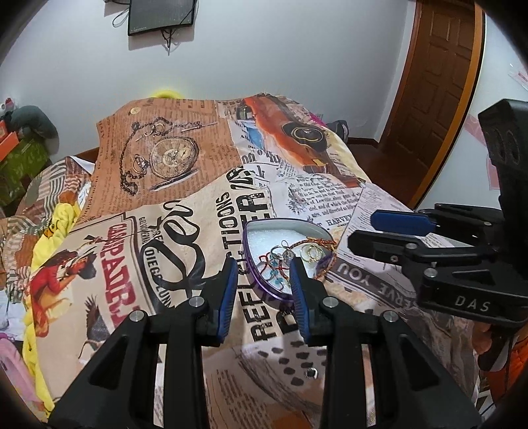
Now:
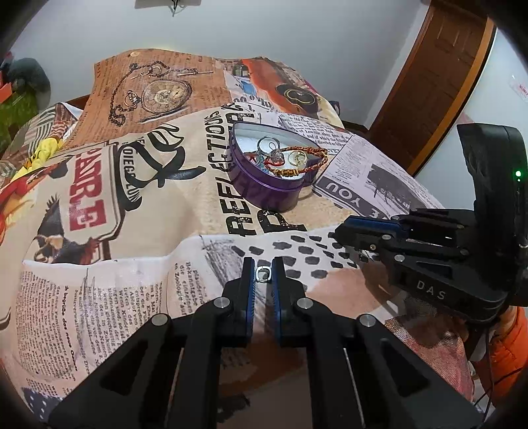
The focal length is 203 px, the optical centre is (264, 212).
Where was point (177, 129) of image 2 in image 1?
[191, 212]
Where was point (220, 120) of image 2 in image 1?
[232, 210]
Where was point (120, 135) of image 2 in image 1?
[135, 206]
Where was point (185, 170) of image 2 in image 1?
[208, 278]
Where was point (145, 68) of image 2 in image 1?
[147, 126]
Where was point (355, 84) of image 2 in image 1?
[359, 98]
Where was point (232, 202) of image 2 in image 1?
[253, 310]
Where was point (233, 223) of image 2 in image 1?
[257, 331]
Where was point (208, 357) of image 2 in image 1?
on the gripper
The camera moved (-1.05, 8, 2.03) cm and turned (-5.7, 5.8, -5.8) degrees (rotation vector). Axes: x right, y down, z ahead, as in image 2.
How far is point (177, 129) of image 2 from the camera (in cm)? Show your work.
In image 1: (191, 212)
Lens distortion: too large to triangulate
Estimated depth ≈ 25.9 cm
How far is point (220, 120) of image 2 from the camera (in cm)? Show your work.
In image 1: (232, 210)
Lens distortion: too large to triangulate
Estimated depth ≈ 23.0 cm
